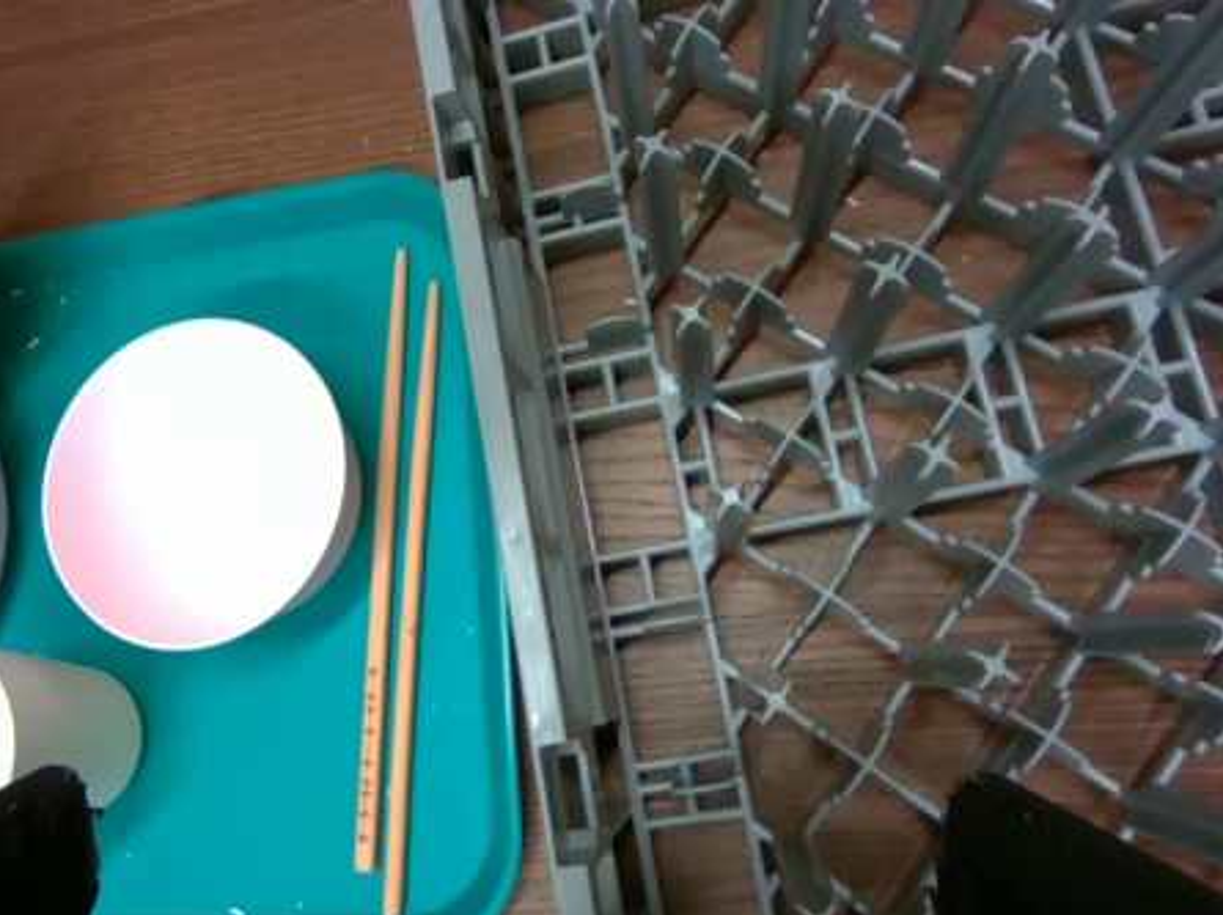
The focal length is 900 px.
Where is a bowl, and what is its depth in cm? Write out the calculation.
Position in the image: (202, 498)
Endpoints: (125, 346), (262, 621)
Span in pixels = √((262 − 125)² + (621 − 346)²) = 307 px
Real span ≈ 11.5 cm
Depth = focal length × real span / span in pixels = 900 × 11.5 / 307 = 33.7 cm
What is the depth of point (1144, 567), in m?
0.270
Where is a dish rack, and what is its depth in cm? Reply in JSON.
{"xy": [927, 270], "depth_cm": 29.6}
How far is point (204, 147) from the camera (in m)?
0.406
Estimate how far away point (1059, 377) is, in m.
0.302
